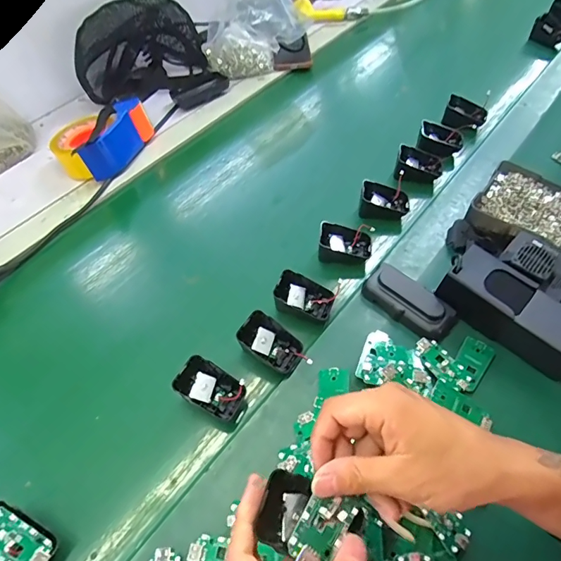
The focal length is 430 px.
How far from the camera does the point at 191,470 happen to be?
1.377ft

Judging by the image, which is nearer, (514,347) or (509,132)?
(514,347)

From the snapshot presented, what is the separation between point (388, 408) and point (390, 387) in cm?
1.3

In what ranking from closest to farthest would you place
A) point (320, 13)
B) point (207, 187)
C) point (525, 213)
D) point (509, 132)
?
point (525, 213) → point (207, 187) → point (509, 132) → point (320, 13)

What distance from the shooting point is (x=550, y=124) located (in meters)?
0.87

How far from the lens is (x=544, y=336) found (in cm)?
42.9

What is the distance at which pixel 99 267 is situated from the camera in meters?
0.58

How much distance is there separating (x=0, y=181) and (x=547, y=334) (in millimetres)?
803

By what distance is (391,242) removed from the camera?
1.882 feet

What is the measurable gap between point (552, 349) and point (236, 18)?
74.5 centimetres

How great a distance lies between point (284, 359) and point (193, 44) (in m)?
0.69

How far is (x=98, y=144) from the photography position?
0.67 meters

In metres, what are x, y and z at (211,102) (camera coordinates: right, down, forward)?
(-0.130, -0.334, 0.800)

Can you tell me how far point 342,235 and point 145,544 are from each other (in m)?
0.40

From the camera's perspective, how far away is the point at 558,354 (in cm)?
42.6

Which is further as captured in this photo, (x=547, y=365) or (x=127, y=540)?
(x=547, y=365)

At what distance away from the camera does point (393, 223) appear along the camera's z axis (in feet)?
1.97

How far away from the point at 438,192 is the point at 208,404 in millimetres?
450

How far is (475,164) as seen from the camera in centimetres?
66.7

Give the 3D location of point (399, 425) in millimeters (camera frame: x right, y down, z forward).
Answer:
(75, 91, 268)

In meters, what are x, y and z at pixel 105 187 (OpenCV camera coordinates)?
(-0.274, -0.145, 0.669)

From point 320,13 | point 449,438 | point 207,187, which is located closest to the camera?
point 449,438

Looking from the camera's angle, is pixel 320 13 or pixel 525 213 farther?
pixel 320 13
